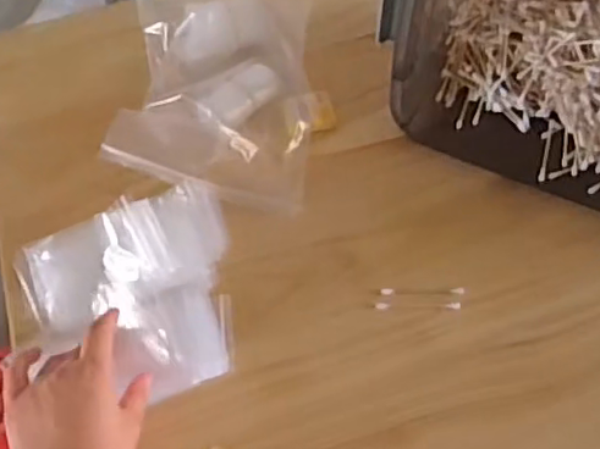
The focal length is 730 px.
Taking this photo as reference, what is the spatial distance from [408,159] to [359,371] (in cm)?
20.9

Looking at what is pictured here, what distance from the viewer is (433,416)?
0.59 meters

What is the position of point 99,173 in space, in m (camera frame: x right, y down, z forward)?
(-0.192, -0.050, 0.723)

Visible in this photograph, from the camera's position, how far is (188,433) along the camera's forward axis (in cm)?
59.3

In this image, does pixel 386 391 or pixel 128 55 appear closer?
pixel 386 391

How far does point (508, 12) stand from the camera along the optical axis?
2.226ft

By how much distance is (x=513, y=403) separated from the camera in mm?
585

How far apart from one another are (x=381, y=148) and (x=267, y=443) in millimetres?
292

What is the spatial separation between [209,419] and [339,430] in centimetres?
10.3

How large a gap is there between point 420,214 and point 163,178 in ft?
0.78

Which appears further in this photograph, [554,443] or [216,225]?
[216,225]

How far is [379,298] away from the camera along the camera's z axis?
642 mm

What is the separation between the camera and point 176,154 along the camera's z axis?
28.42 inches

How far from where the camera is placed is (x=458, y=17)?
71.2cm

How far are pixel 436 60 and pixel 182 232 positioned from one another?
30.1 centimetres

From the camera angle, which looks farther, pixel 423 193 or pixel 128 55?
pixel 128 55

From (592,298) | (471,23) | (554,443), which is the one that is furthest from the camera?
(471,23)

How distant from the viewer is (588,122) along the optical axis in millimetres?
666

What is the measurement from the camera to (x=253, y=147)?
69.2 cm

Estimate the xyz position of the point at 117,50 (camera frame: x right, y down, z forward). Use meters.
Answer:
(-0.186, -0.181, 0.763)

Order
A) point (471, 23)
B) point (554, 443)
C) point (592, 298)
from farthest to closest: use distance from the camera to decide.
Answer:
1. point (471, 23)
2. point (592, 298)
3. point (554, 443)

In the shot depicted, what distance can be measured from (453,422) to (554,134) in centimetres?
29.5

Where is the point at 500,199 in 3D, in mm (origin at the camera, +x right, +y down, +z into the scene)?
(186, -24, 664)
